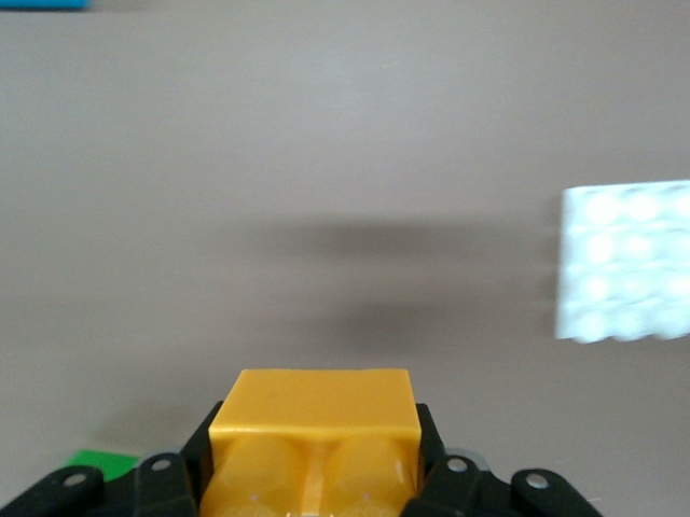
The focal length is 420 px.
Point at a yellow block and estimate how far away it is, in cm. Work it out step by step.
Location: (309, 442)
Opposite edges: (211, 443), (418, 443)
Size in pixels = 418 − 211 = 207 px
Physical size ≈ 6.2 cm
Distance from the camera = focal length × physical size ÷ size in pixels = 420 × 6.2 ÷ 207 = 12.6 cm
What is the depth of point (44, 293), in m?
0.366
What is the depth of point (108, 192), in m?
0.340
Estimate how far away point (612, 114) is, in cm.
30.7
